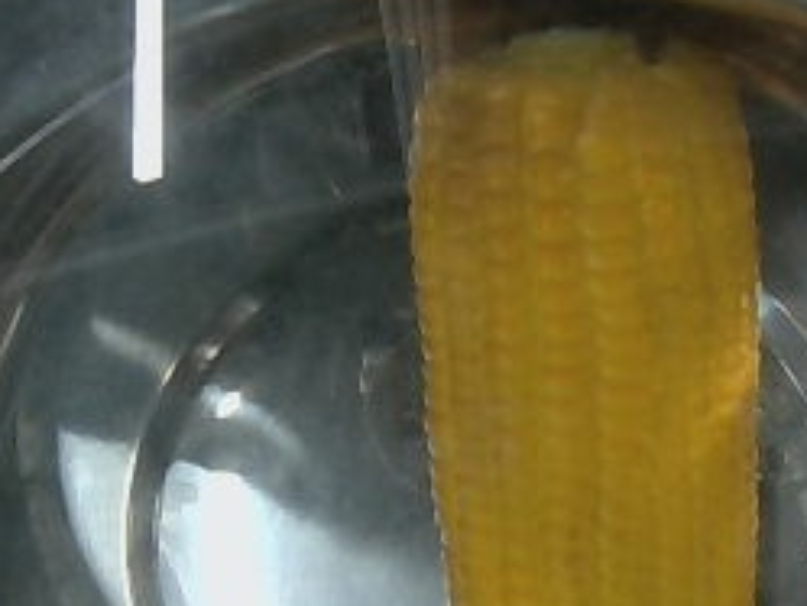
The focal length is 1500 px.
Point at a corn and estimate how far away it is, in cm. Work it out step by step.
Position in the image: (581, 170)
Opposite edges: (426, 371), (756, 371)
Span in pixels = 756 - 426 = 330 px
Physical span: about 4.8 cm
Depth = focal length * physical span / span in pixels = 1500 * 4.8 / 330 = 21.8 cm
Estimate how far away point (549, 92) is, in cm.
20.1
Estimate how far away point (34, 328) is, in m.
0.223
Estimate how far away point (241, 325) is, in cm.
27.0
